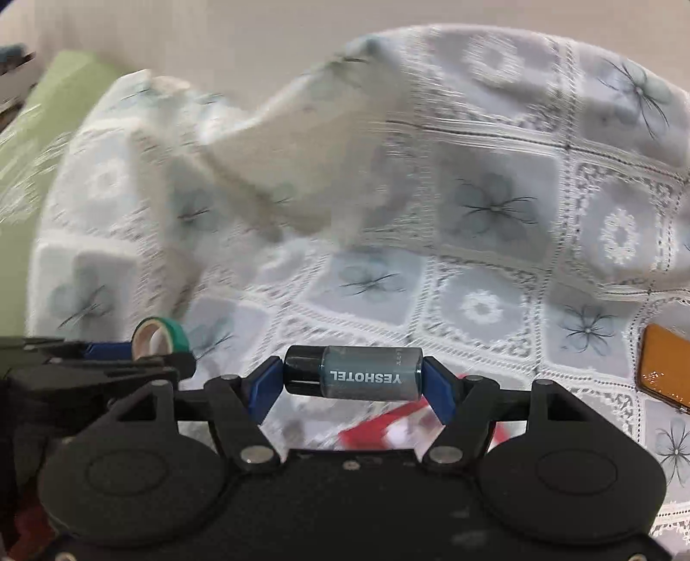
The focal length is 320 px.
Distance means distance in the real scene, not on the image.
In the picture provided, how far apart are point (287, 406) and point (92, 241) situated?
222 millimetres

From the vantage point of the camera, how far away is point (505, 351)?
0.985 ft

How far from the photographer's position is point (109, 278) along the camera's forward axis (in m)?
0.210

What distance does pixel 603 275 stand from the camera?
0.727 feet

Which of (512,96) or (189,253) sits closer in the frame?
(512,96)

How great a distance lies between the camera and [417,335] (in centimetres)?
32.6

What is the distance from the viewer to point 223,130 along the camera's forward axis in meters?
0.293

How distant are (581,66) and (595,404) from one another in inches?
11.87

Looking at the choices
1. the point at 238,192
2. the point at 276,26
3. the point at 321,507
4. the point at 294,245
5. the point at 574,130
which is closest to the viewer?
the point at 321,507

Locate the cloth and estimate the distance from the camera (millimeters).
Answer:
(483,207), 243 millimeters

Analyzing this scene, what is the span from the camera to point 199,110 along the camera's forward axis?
0.962 feet

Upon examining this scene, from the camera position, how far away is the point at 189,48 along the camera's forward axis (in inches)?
9.91

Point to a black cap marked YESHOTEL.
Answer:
(352, 373)

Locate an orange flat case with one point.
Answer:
[664, 371]

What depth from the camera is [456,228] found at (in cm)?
27.2

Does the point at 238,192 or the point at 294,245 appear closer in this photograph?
the point at 238,192

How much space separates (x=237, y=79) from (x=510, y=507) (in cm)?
37.4

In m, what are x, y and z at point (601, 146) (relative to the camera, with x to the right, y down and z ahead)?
(0.188, -0.109, 0.174)

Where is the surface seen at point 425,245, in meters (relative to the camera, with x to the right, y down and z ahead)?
(0.069, -0.042, 0.302)

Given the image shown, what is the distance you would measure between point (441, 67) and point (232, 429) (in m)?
0.239
